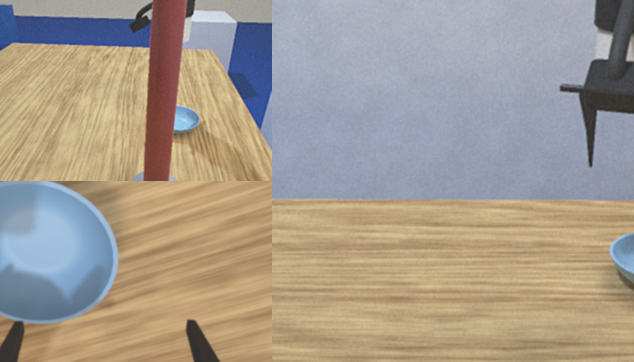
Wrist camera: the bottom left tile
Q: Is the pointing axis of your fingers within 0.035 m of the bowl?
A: No
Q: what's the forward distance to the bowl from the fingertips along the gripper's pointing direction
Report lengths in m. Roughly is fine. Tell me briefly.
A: Something like 0.12 m.
